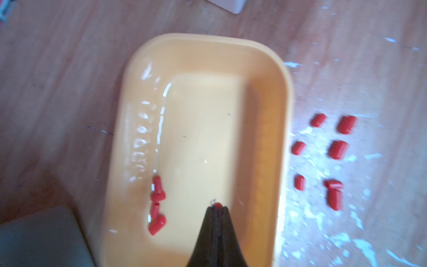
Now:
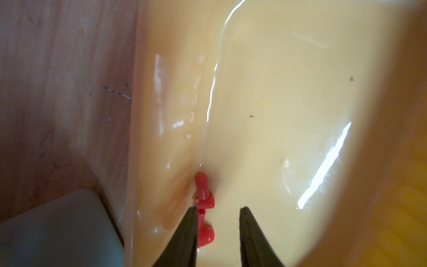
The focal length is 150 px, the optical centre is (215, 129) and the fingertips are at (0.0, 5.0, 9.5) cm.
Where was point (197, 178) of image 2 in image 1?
[154, 180]
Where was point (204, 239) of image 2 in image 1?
[158, 224]
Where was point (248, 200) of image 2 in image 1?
[189, 188]
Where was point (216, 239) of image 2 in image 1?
[167, 222]
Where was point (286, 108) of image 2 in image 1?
[202, 130]
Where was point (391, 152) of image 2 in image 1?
[253, 148]
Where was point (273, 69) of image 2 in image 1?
[193, 111]
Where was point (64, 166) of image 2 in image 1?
[41, 191]
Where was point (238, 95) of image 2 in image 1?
[177, 126]
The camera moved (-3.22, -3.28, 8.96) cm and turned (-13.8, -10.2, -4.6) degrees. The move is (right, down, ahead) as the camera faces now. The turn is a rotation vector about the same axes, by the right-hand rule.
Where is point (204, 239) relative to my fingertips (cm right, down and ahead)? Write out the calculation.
In image 1: (158, 224)
Lens distortion: small
Without the rotation = (158, 224) rotated by (13.8, 10.2, 4.6) degrees = (186, 173)
Shift in y = 173 − 239 = -66 px
Pixels from centre = 173 − 129 = 44 px
Depth = (focal length × move down − pixels from centre × move ahead) / shift = (150 × (-3.28) − 44 × 8.96) / (-66) = (-492 − 394.24) / (-66) = -886.24 / (-66) = 13.4 cm
Right of the camera ≈ -1.0 cm
Down from the camera ≈ 9.2 cm
Offset = (right, down, depth) − fingertips = (-1.0, 9.2, 13.4) − (0.0, 5.0, 9.5) = (-1.0, 4.2, 3.9) cm
If I closed now, would that point be between the fingertips? no
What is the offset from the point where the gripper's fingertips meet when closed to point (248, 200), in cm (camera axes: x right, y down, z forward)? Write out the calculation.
In image 1: (189, 188)
Lens distortion: small
Without the rotation = (189, 188) rotated by (13.8, 10.2, 4.6) degrees = (214, 148)
Shift in y = 148 − 200 = -52 px
Pixels from centre = 148 − 129 = 19 px
Depth = (focal length × move down − pixels from centre × move ahead) / shift = (150 × (-3.28) − 19 × 8.96) / (-52) = (-492 − 170.24) / (-52) = -662.24 / (-52) = 12.7 cm
Right of the camera ≈ 2.9 cm
Down from the camera ≈ 5.6 cm
Offset = (right, down, depth) − fingertips = (2.9, 5.6, 12.7) − (0.0, 5.0, 9.5) = (2.9, 0.6, 3.2) cm
If I closed now, would that point be between the fingertips? no
